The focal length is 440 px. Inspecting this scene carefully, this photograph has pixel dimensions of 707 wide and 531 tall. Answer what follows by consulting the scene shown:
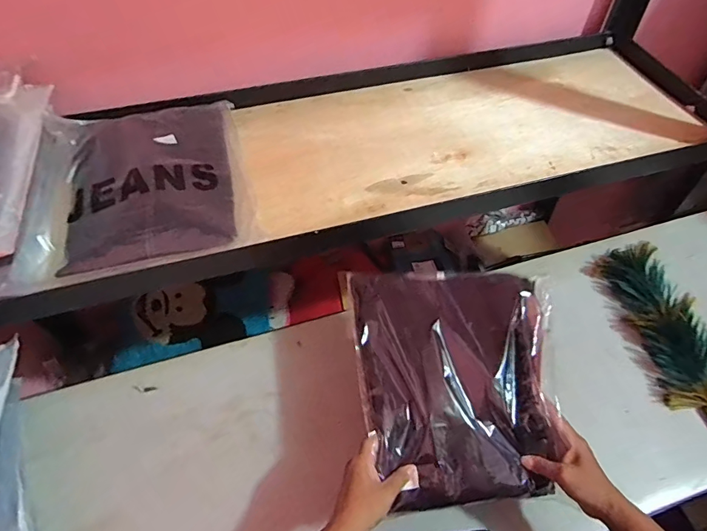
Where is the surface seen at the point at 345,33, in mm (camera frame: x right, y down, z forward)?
(-15, -542, 1027)

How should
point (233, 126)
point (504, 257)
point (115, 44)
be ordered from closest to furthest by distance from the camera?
1. point (233, 126)
2. point (115, 44)
3. point (504, 257)

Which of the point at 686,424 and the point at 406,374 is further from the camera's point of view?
the point at 686,424

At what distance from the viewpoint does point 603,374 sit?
693 millimetres

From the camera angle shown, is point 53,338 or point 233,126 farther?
point 53,338

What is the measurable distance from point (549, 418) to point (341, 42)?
921mm

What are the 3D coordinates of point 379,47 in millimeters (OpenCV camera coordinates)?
(65, -518, 1041)

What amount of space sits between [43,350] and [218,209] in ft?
2.785

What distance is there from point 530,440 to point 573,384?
22.2 cm

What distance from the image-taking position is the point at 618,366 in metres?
0.695

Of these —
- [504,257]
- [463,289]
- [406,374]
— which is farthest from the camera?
[504,257]

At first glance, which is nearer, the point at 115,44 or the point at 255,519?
the point at 255,519

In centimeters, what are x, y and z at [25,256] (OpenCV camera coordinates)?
(-46.0, -1.3, 65.8)

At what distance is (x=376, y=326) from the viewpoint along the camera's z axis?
59.7 cm

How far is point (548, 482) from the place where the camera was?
52.5cm

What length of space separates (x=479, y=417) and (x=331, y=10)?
0.921 meters

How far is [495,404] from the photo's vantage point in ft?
1.780

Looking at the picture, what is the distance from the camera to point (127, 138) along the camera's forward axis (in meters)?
0.757

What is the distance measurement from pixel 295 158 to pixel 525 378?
522 millimetres

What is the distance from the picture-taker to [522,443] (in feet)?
1.745

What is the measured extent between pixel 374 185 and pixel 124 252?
1.286 ft

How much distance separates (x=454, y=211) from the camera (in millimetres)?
1359

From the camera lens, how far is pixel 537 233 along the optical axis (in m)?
1.360
